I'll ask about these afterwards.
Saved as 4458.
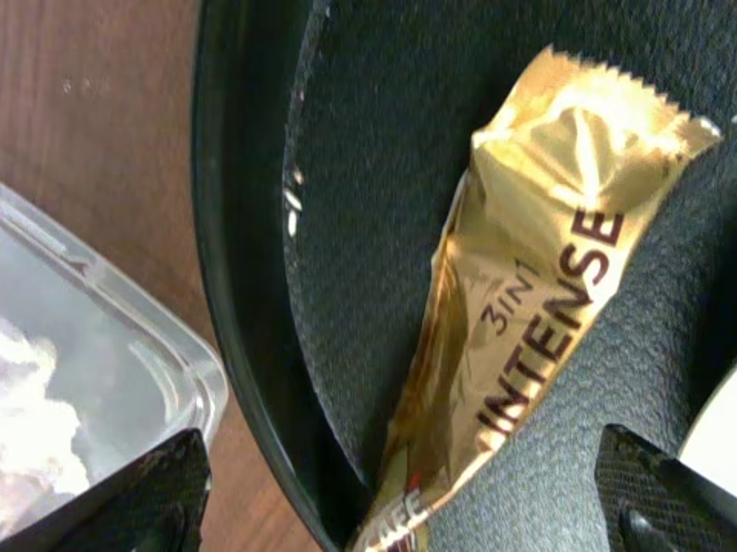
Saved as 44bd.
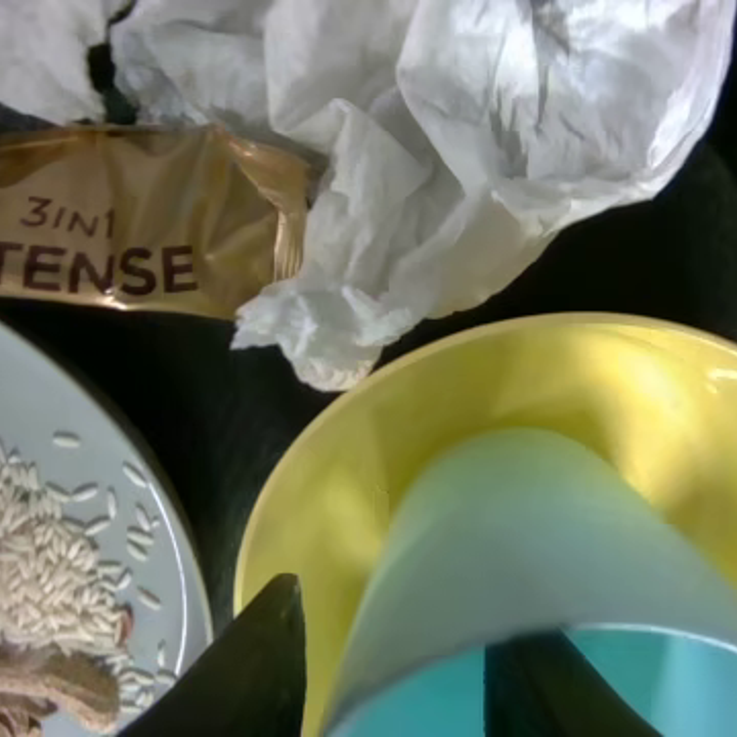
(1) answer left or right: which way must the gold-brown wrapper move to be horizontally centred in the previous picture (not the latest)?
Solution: left
